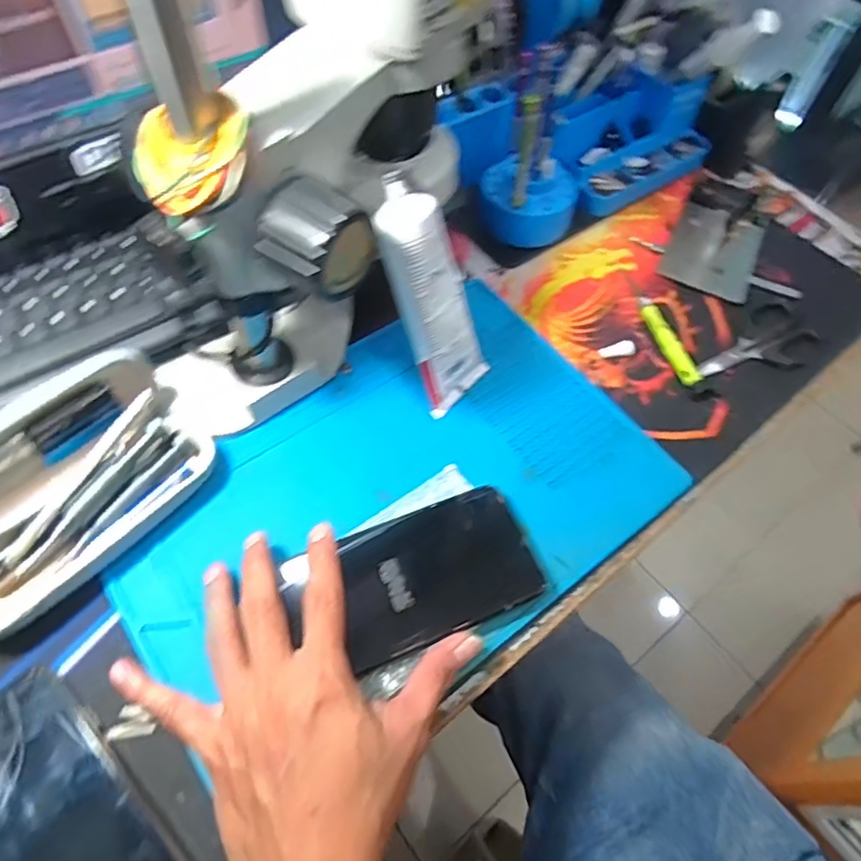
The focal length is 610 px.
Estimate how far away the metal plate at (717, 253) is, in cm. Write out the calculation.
Edge pixels: (670, 236), (755, 268)
Real size: about 7.9 cm
Apparent size = sqrt((755 - 670)^2 + (268 - 236)^2) = 91 px
Distance = focal length * real size / apparent size = 610 * 7.9 / 91 = 53.0 cm
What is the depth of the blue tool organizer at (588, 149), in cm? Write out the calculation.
Edge pixels: (459, 171), (708, 147)
Real size: about 22.5 cm
Apparent size = sqrt((708 - 459)^2 + (171 - 147)^2) = 250 px
Distance = focal length * real size / apparent size = 610 * 22.5 / 250 = 54.9 cm
